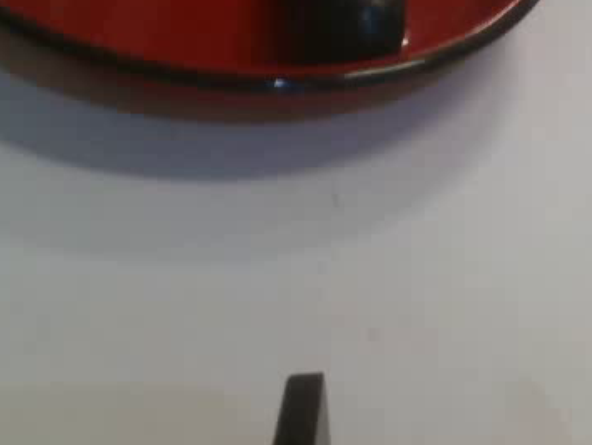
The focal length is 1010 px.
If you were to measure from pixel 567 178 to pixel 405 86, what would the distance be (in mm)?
66

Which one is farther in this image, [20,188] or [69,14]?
[69,14]

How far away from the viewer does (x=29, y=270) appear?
0.936 feet

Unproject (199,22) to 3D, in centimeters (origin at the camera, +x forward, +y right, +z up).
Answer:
(36.3, -3.4, 7.1)

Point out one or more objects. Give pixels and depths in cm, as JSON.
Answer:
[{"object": "red plate", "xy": [494, 2], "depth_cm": 36.4}]

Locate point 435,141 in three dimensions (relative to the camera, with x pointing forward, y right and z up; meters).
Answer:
(0.342, 0.047, 0.028)

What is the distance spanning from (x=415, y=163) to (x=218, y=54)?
7.9cm

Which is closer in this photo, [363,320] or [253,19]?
[363,320]

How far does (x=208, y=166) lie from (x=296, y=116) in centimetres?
3.2

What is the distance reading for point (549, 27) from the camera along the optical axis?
0.393 metres

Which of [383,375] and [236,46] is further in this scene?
[236,46]

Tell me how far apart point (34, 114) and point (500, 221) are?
0.151m

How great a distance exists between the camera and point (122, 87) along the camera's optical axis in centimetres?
30.4

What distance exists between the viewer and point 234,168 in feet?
1.054

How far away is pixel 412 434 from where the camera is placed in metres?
0.265

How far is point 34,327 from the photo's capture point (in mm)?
273

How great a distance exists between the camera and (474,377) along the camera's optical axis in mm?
279

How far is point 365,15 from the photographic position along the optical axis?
328 millimetres
